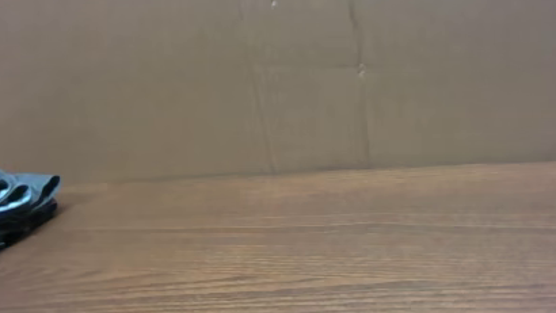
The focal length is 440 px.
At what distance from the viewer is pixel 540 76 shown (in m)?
0.544

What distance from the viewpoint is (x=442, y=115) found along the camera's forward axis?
0.590 m

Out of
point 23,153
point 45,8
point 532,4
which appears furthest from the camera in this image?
point 23,153

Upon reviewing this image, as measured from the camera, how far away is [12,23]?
0.697 metres

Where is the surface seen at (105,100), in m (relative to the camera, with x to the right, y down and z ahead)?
(-0.277, -0.088, 0.710)

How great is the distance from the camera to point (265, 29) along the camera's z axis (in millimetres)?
604

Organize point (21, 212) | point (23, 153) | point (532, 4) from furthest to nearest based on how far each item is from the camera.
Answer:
point (23, 153)
point (21, 212)
point (532, 4)

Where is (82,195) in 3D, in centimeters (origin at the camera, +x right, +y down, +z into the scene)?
(-33.1, 6.7, 73.6)

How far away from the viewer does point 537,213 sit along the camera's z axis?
458 millimetres

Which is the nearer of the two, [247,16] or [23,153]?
[247,16]

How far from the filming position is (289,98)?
633 mm

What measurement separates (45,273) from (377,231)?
1.287ft

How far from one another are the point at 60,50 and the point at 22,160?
0.243m

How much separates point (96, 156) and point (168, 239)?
297mm

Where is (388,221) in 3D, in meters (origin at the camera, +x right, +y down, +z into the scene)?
(0.125, 0.074, 0.494)

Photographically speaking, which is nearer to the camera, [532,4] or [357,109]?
[532,4]

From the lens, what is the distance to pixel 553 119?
1.832 ft

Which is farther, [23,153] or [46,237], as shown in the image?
[23,153]

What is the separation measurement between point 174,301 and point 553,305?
0.330 m

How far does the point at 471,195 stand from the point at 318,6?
303 mm

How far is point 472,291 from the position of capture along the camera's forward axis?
14.37 inches

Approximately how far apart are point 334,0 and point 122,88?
0.349 meters

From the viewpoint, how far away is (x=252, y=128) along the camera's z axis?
0.665 meters
